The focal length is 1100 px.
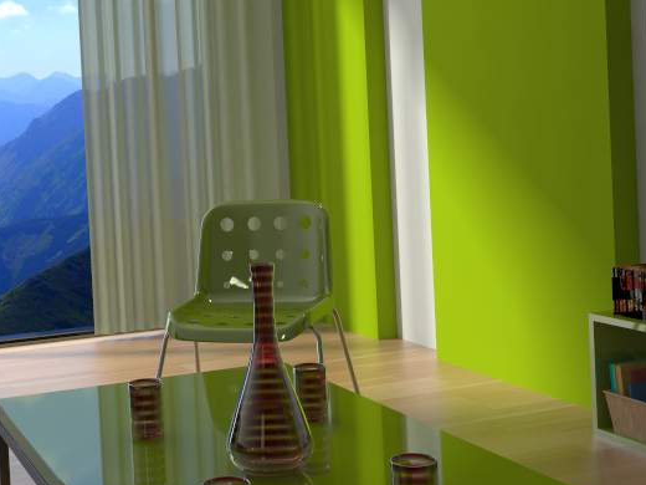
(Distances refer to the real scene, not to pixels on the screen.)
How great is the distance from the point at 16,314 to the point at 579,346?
8.43m

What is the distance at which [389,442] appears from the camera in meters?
2.33

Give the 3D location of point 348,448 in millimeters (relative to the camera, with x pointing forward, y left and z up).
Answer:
(2296, -49, -416)

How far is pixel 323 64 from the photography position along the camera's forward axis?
5429mm

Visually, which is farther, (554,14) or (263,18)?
(263,18)

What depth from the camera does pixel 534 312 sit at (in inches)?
162

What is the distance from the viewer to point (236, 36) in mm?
5591

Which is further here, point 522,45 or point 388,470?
point 522,45

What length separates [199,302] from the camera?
3669 mm

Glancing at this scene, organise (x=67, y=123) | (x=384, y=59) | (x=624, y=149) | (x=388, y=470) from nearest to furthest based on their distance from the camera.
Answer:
(x=388, y=470) < (x=624, y=149) < (x=384, y=59) < (x=67, y=123)

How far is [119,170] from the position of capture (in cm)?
533

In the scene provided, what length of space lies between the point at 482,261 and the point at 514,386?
49 centimetres

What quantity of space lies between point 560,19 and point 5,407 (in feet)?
7.45

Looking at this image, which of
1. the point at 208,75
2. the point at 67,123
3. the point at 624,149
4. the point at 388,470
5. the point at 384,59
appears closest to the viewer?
the point at 388,470

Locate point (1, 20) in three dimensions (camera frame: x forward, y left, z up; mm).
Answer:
(10971, 3299, 2276)

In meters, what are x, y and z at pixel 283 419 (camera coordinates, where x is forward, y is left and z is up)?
(2.09, 0.08, -0.33)

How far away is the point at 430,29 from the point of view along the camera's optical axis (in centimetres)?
454

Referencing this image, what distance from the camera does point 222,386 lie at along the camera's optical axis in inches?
113

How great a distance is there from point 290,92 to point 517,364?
2.19 meters

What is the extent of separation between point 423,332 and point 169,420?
8.56 feet

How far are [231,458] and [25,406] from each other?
0.81 meters

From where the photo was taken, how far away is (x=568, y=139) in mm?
3848

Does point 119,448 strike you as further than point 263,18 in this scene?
No
